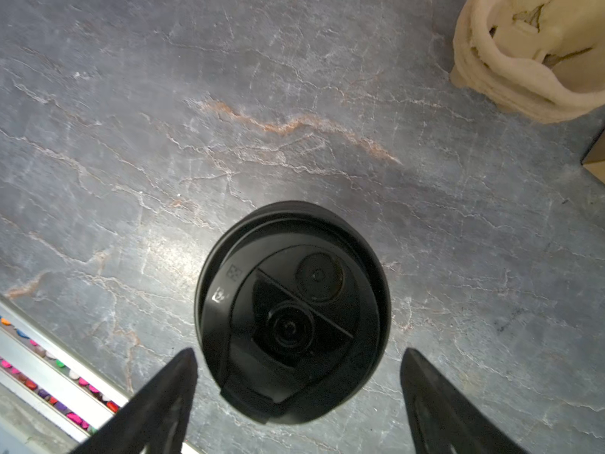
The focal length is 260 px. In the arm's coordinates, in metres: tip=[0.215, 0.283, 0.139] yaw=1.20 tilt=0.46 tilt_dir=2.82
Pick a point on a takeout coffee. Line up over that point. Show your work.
Takeout coffee: pixel (292, 314)
Spot straight below the gripper: (294, 354)
Offset right in the picture ≈ 0.000 m
Offset up in the picture ≈ 0.015 m
Picture right, in the arm's axes = (cos(yaw), sin(yaw)) = (cos(1.20), sin(1.20)) = (0.362, 0.932)
Picture up, in the arm's axes = (-sin(yaw), cos(yaw)) = (-0.932, 0.362)
Move = offset right × picture right + offset up × picture up = 0.000 × (0.362, 0.932) + 0.015 × (-0.932, 0.362) = (-0.014, 0.005) m
New position = tip + move = (0.215, 0.283) + (-0.014, 0.005) = (0.201, 0.288) m
Length of the move = √((-0.014)² + 0.005²) = 0.015 m
Lined up already (within 0.02 m)? 0.015 < 0.02, so yes
